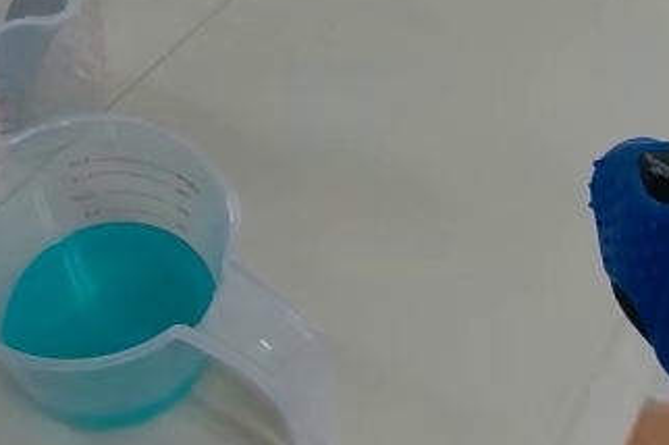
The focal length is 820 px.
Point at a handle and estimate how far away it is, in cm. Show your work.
Pixel: (252, 333)
Opposite edges: (255, 391), (316, 334)
Span in pixels = √((316 - 255)² + (391 - 334)²) = 83 px
True span ≈ 2.6 cm
Distance from the camera = focal length × true span / span in pixels = 820 × 2.6 / 83 = 25.7 cm
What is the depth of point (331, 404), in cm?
31.0
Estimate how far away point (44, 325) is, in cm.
30.7
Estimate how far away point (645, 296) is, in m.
0.103
